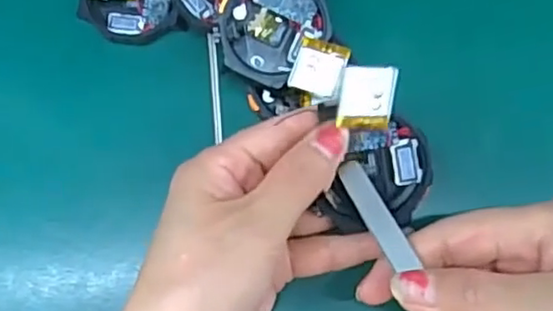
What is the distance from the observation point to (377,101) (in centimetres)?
23.8

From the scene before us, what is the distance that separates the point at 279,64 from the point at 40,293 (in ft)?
0.51

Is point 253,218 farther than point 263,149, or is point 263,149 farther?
point 263,149

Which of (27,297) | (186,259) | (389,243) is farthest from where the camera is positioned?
(27,297)

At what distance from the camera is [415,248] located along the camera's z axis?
24.5 cm

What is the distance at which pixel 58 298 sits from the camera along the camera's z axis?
0.28m

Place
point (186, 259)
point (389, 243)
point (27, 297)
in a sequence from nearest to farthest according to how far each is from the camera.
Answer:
1. point (186, 259)
2. point (389, 243)
3. point (27, 297)

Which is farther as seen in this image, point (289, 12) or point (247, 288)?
point (289, 12)

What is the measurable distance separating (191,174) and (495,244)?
0.367 feet

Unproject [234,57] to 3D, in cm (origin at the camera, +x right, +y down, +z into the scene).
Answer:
(-1.9, -4.3, 27.6)

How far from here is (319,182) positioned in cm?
23.7

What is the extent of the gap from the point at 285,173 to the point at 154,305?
2.65 inches

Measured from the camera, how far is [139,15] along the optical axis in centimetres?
29.6

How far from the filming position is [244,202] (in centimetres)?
22.5

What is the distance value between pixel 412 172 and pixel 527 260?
0.05 m

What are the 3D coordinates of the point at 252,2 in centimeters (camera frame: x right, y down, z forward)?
(-1.1, -6.8, 27.9)

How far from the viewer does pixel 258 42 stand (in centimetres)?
28.5

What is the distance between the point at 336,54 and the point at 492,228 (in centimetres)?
9.5

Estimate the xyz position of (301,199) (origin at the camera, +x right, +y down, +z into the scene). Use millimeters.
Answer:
(9, 16, 233)

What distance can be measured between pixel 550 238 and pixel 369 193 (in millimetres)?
63

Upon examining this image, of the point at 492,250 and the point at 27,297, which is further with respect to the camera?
the point at 27,297

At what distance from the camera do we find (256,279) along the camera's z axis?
0.22 m

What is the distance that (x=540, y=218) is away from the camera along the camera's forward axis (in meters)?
0.23
